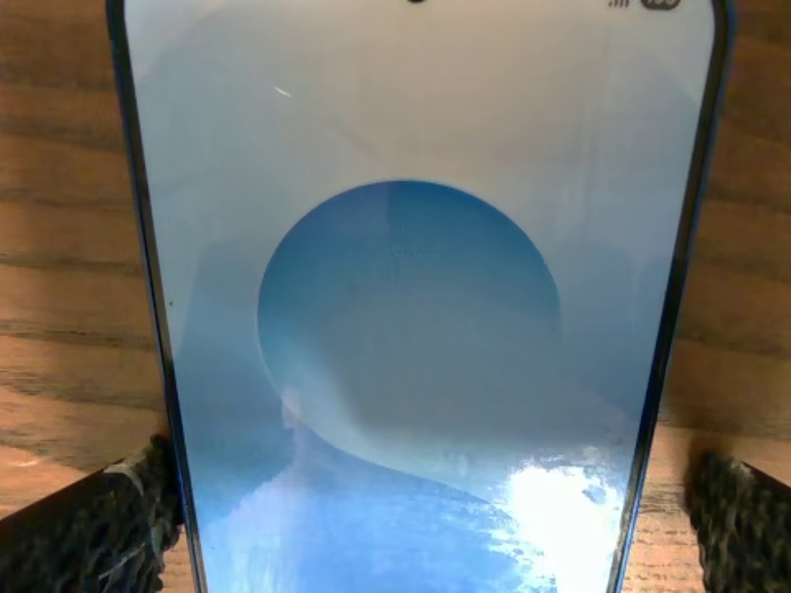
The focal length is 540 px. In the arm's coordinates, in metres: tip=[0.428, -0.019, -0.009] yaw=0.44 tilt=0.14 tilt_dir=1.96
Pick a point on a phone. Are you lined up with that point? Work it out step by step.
Phone: pixel (417, 163)
Spot straight below the gripper: (437, 486)
Error right in the picture ~ -0.002 m
Error up in the picture ~ 0.056 m
Picture right, in the arm's axes = (cos(yaw), sin(yaw)) = (cos(0.44), sin(0.44)) = (0.905, 0.426)
Picture up, in the arm's axes = (-sin(yaw), cos(yaw)) = (-0.426, 0.905)
Move = error right * picture right + error up * picture up = -0.002 * (0.905, 0.426) + 0.056 * (-0.426, 0.905) = (-0.026, 0.050) m
Target = tip + move = (0.428, -0.019) + (-0.026, 0.050) = (0.402, 0.031) m
Length of the move = sqrt((-0.026)**2 + 0.050**2) = 0.056 m
Lined up (within 0.02 m)? 0.056 >= 0.02, so no
